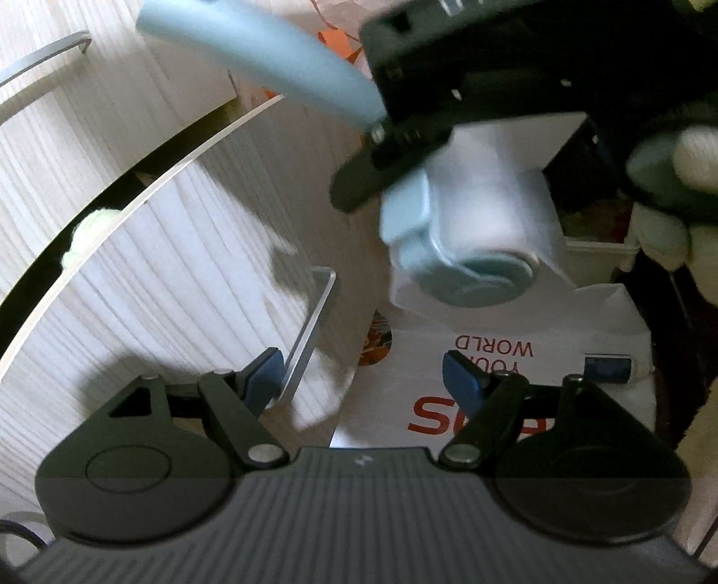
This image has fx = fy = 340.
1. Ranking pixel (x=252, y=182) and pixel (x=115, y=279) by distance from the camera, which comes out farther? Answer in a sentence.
That's pixel (x=252, y=182).
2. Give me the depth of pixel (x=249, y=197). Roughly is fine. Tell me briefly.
Roughly 154 millimetres from the viewpoint.
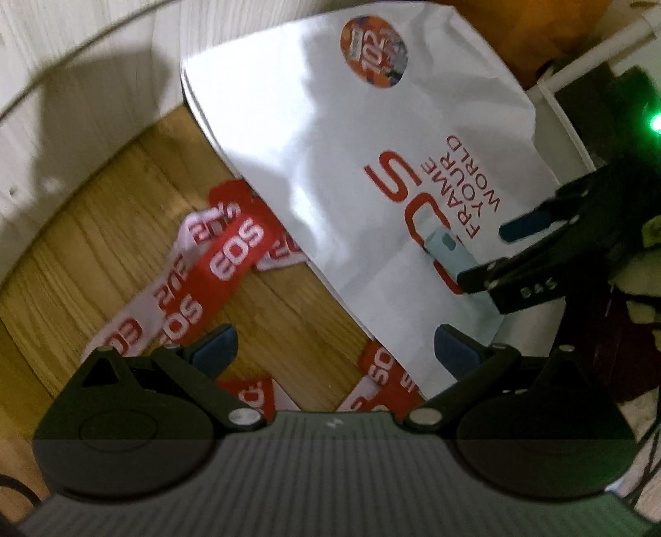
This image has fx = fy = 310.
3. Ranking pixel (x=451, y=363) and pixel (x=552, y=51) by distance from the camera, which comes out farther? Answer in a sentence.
That's pixel (x=552, y=51).
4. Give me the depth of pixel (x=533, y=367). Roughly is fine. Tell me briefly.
Roughly 83 millimetres from the viewpoint.
